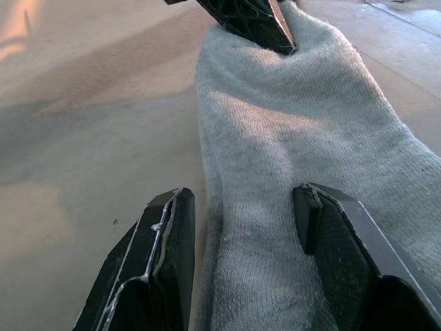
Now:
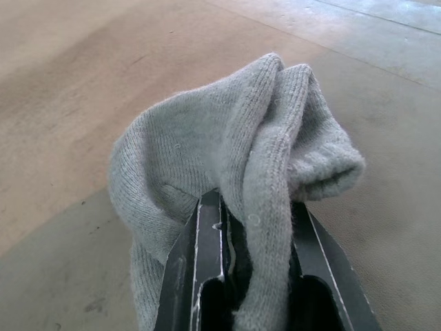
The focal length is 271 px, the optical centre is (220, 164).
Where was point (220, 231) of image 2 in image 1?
on the gripper
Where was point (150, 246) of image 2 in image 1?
moved
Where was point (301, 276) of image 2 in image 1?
on the gripper
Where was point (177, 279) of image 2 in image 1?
on the gripper
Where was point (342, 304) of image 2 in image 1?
on the gripper
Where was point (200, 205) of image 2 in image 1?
on the gripper
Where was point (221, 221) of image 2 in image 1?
on the gripper
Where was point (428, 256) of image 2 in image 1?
out of view
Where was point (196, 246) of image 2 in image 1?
on the gripper
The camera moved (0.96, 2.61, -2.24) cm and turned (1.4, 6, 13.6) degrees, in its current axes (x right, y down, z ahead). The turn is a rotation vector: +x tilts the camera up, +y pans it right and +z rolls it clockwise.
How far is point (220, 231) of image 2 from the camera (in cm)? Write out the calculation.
Match in image 1: it moves with the camera, so can't triangulate
Depth ≈ 6.5 cm
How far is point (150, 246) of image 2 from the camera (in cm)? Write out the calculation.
Match in image 1: it moved, so can't triangulate
Depth ≈ 8.8 cm
